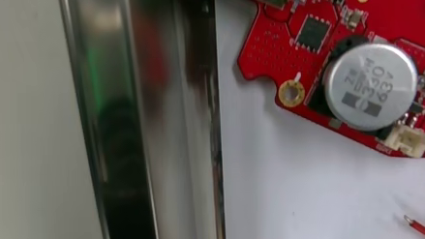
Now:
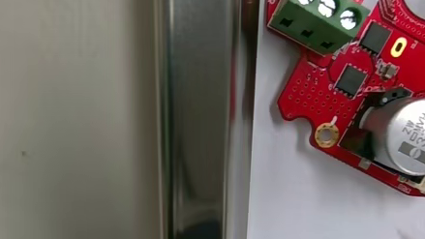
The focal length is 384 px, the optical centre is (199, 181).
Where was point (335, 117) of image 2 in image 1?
moved
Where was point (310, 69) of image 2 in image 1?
moved
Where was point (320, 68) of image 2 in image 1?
moved
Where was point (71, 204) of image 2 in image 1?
out of view
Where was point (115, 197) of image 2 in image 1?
out of view
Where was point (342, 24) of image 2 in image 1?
moved
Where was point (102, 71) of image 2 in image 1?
out of view
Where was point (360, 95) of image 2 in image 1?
moved
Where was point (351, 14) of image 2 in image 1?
moved
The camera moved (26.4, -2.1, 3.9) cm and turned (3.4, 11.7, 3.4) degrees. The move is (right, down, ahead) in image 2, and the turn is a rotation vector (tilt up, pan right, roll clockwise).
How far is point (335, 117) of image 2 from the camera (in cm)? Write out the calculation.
In image 1: it moved, so can't triangulate
Depth by eye: about 10.6 cm
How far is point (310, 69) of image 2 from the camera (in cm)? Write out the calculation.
In image 1: it moved, so can't triangulate
Depth by eye: about 10.2 cm
